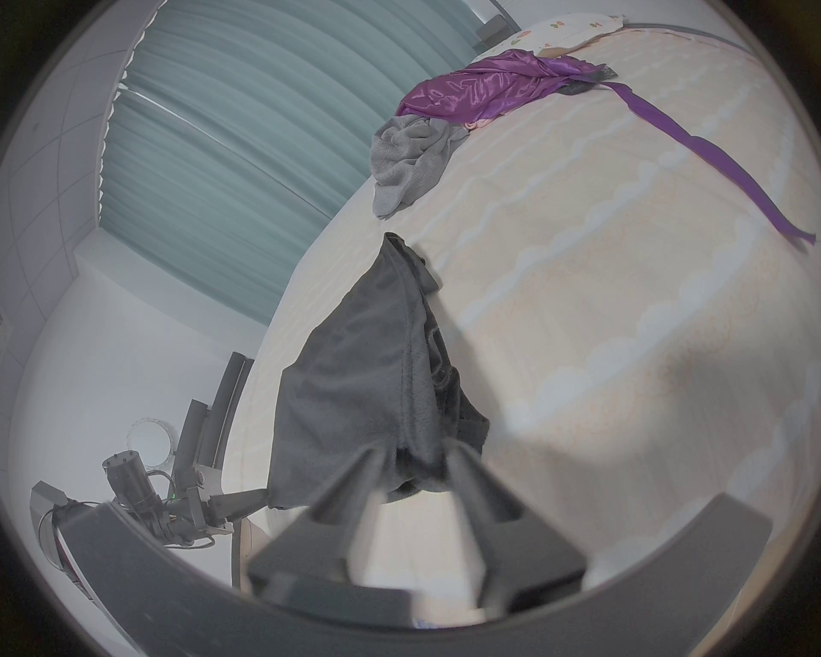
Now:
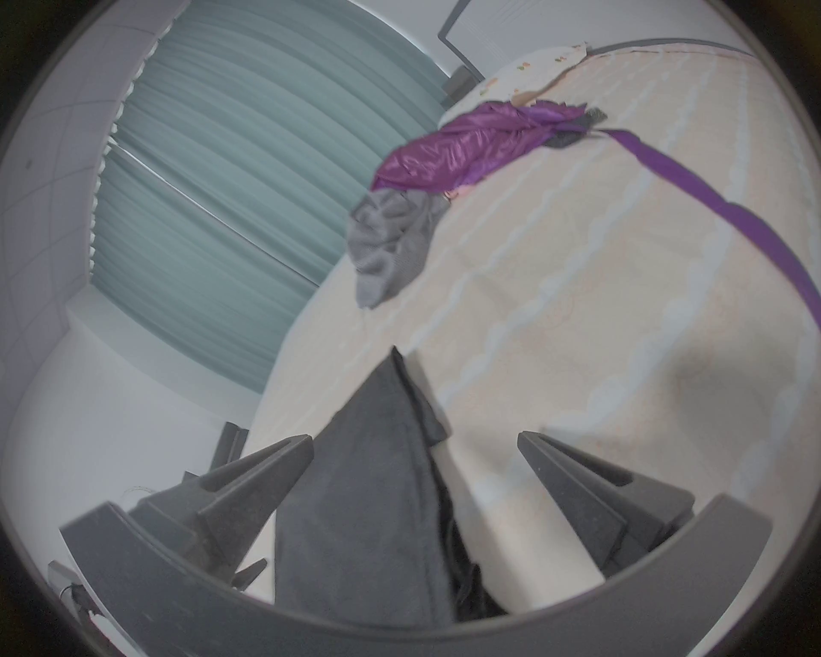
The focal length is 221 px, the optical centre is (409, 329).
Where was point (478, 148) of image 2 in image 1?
[499, 88]
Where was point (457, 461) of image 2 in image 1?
[446, 305]
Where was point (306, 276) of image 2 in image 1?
[321, 210]
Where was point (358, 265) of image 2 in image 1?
[378, 177]
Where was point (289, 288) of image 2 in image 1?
[304, 220]
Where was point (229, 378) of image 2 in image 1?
[239, 310]
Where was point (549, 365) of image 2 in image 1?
[525, 224]
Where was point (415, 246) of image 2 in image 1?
[432, 163]
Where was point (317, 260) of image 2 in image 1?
[333, 194]
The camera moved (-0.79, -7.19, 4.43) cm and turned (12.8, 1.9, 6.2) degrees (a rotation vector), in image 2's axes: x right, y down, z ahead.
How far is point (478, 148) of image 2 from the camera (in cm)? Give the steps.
In image 1: (499, 88)
Lens distortion: too large to triangulate
Estimated depth ~ 28.4 cm
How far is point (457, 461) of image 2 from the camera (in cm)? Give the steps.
In image 1: (446, 305)
Lens distortion: too large to triangulate
Estimated depth ~ 12.6 cm
